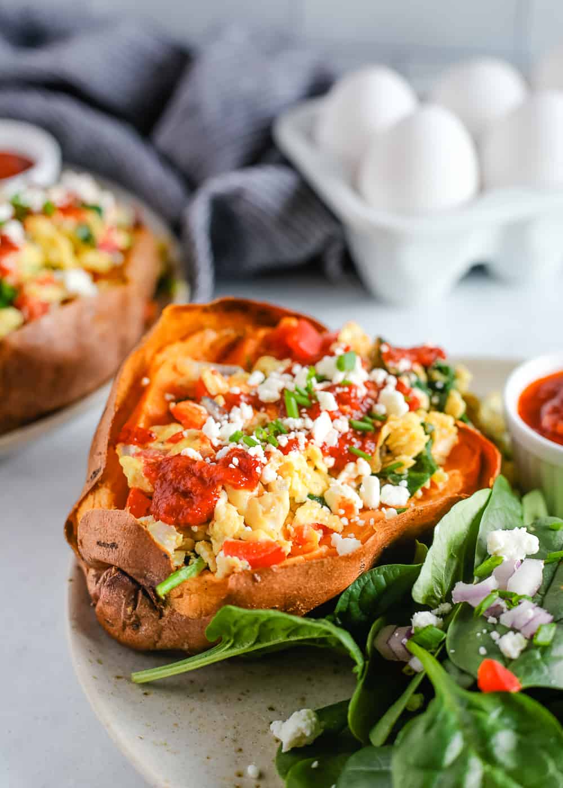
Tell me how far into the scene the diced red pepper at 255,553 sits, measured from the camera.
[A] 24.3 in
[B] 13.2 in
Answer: [B] 13.2 in
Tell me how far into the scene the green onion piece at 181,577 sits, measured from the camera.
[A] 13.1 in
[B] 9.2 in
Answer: [A] 13.1 in
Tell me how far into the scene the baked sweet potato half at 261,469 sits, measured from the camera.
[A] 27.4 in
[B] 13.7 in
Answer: [B] 13.7 in
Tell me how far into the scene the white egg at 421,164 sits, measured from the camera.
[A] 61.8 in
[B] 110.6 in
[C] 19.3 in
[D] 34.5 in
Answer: [C] 19.3 in
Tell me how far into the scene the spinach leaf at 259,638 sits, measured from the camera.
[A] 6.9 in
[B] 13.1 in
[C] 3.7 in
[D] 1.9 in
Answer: [B] 13.1 in
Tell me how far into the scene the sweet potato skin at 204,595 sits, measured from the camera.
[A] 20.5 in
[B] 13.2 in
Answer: [B] 13.2 in
